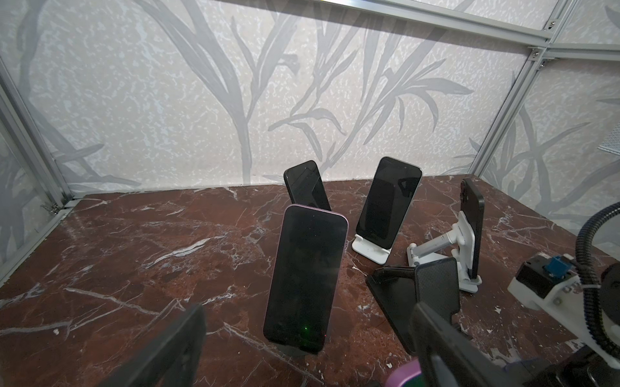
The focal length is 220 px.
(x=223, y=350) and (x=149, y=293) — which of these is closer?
(x=223, y=350)

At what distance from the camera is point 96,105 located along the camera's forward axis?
41.8 cm

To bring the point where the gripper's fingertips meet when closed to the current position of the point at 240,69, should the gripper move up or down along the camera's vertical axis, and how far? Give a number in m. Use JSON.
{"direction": "up", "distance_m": 0.294}

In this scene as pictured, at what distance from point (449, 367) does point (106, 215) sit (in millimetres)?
554

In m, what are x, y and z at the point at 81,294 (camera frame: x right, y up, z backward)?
(-0.309, -0.130, -0.294)

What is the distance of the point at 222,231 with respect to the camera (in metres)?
0.417

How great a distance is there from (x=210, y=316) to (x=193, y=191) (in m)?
0.301

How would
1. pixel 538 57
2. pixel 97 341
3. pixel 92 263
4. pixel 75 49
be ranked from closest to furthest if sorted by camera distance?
pixel 97 341
pixel 92 263
pixel 75 49
pixel 538 57

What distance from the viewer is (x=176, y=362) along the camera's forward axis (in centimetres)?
7.7

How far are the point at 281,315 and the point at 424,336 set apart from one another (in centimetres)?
18.6

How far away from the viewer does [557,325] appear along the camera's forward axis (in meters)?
0.337

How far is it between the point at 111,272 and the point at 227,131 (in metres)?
0.328

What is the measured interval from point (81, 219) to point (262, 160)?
1.200ft

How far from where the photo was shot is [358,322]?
30.8 cm

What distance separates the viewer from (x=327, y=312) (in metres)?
0.235

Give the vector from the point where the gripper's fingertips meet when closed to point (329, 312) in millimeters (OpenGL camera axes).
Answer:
(22, -71, -139)

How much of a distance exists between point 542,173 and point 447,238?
559 mm

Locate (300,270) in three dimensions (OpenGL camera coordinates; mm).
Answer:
(-9, -79, -235)

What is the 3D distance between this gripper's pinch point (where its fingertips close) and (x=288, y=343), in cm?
17.9

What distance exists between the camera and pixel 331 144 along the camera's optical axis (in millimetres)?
609

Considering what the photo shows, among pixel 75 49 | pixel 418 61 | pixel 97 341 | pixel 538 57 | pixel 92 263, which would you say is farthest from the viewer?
pixel 538 57

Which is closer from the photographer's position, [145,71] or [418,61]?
[145,71]

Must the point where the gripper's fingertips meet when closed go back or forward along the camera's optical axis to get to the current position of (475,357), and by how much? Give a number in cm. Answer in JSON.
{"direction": "back", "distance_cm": 3.1}

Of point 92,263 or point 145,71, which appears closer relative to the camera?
point 92,263

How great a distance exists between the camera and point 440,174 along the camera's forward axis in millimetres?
791

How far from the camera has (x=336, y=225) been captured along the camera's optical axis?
0.230 metres

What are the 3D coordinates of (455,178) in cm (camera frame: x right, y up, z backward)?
(49.1, 4.2, -72.7)
